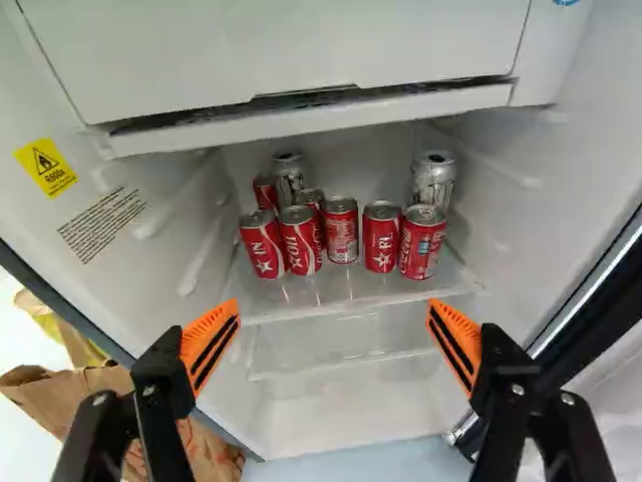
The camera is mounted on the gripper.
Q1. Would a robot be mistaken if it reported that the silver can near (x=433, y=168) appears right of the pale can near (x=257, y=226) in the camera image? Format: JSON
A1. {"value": "no"}

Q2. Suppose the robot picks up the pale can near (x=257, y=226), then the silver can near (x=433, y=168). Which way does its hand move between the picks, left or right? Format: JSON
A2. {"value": "right"}

